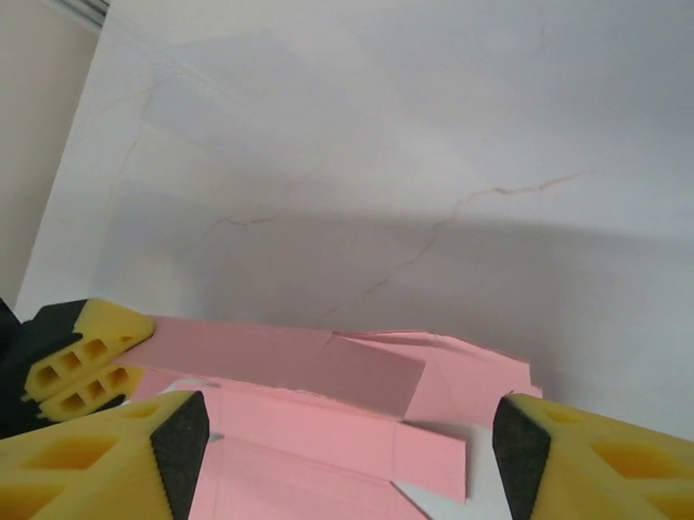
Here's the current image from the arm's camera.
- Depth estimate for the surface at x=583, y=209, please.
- The depth is 23.3 cm.
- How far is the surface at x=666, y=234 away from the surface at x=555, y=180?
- 6.1 cm or so.
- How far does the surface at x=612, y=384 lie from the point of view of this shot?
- 21.2 cm or so.
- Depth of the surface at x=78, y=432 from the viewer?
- Its depth is about 7.1 cm.
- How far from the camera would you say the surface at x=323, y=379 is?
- About 17.5 cm from the camera.
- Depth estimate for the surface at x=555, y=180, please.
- About 24.4 cm from the camera.
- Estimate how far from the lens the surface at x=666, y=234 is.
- Maybe 21.0 cm.
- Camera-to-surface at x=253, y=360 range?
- Depth: 19.6 cm.
